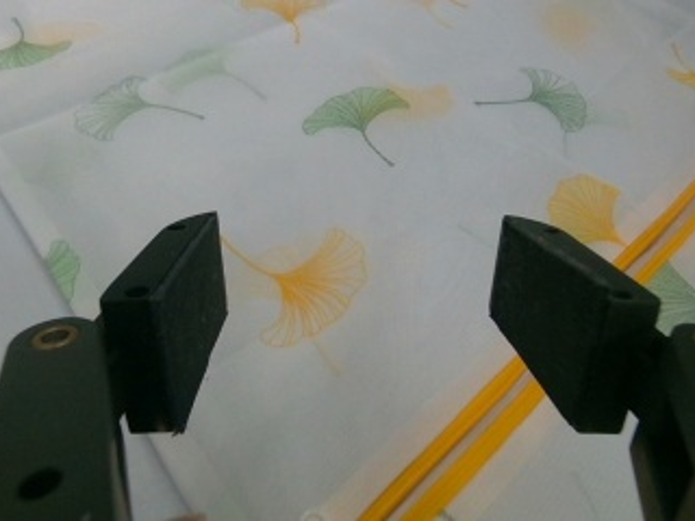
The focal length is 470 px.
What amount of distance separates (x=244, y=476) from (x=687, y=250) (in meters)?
0.200

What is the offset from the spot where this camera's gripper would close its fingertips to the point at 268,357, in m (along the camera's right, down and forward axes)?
(-0.028, 0.038, 0.055)

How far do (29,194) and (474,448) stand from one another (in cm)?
20.3

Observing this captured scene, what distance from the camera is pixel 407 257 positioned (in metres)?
0.193

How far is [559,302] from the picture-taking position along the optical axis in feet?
0.291

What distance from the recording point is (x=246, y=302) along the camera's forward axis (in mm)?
175

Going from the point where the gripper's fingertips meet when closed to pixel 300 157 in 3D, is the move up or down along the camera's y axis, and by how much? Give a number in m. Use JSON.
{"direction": "up", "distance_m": 0.044}

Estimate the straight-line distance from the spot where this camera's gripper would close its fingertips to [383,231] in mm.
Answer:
93

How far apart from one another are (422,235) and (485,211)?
0.107ft

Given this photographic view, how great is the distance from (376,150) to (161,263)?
16.1 cm

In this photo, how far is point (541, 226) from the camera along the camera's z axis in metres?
0.104

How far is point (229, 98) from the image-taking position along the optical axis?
9.61 inches

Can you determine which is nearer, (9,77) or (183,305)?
(183,305)

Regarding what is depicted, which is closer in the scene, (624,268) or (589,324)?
(589,324)

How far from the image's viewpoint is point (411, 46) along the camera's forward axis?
28.5 cm

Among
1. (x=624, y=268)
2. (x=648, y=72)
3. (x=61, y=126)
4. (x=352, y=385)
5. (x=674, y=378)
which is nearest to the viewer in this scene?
(x=674, y=378)

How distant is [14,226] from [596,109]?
0.287 meters

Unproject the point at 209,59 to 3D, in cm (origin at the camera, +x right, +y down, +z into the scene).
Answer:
(-7.9, -11.4, 26.4)

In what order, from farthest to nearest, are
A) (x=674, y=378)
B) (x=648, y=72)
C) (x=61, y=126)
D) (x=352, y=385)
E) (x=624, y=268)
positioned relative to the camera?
(x=648, y=72) > (x=61, y=126) > (x=624, y=268) > (x=352, y=385) > (x=674, y=378)

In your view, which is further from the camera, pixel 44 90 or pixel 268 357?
pixel 44 90

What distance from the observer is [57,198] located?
19.6 centimetres

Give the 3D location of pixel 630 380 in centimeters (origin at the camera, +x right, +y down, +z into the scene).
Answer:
(4.7, 2.0, 8.0)

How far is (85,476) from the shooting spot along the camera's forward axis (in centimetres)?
4.9

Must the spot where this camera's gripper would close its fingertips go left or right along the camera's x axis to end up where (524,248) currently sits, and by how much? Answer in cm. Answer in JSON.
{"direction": "right", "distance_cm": 3.7}

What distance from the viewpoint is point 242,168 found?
0.215m

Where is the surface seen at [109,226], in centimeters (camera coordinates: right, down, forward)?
(-9.8, -1.4, 19.0)
